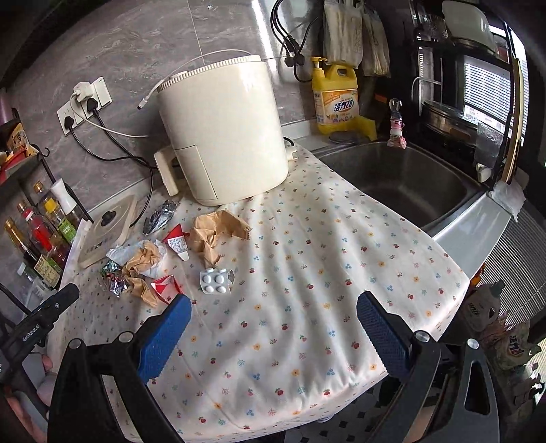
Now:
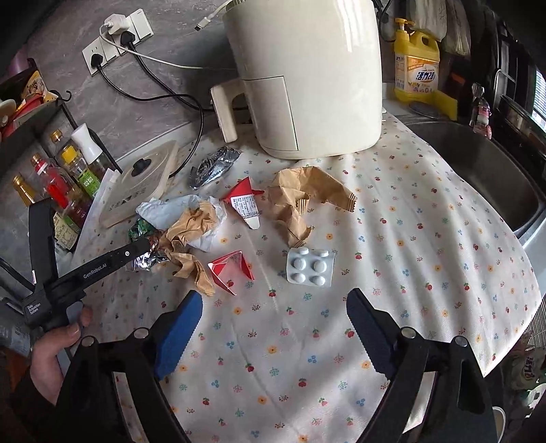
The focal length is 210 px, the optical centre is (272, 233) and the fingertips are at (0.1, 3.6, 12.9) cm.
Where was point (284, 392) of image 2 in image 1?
[201, 368]
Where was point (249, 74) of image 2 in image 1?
[175, 145]
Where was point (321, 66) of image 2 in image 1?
[223, 132]
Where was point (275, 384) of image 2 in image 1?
[196, 363]
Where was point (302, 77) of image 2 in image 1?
[212, 143]
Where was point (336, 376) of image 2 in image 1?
[235, 355]
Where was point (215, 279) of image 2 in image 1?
[158, 295]
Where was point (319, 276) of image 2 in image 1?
[220, 286]
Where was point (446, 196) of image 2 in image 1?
[335, 212]
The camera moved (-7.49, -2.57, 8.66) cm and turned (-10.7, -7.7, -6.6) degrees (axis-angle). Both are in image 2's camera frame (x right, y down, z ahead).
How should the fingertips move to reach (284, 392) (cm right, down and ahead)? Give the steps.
Match in image 1: (201, 368)
Lens distortion: significant, but it mostly cancels in the depth
Corrected for the turn = (201, 368) rotated by (10.7, 7.7, 6.6) degrees = (225, 308)
Parallax in y = 308 - 392 = -84 px
Pixels from centre = 308 - 233 = 75 px
Depth = (focal length × move down - pixels from centre × move ahead) / parallax = (210 × (-2.57) - 75 × 8.66) / (-84) = (-539.7 - 649.5) / (-84) = -1189.2 / (-84) = 14.2 cm
Right of the camera ≈ 1.0 cm
Down from the camera ≈ 13.6 cm
From the fingertips = (right, down, depth) - fingertips = (1.0, 13.6, 14.2) - (0.1, 3.6, 12.9) = (0.9, 10.0, 1.3) cm
Is that point where the fingertips would close? no
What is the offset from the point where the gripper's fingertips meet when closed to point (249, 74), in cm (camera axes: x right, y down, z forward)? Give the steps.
Match in image 1: (175, 145)
Lens distortion: too large to triangulate
Depth ≈ 20.4 cm
Right of the camera ≈ -2.8 cm
Down from the camera ≈ -19.7 cm
From the fingertips = (right, down, depth) - fingertips = (-2.8, -19.7, 20.4) - (0.1, 3.6, 12.9) = (-2.9, -23.3, 7.5) cm
Is that point where the fingertips would close? no
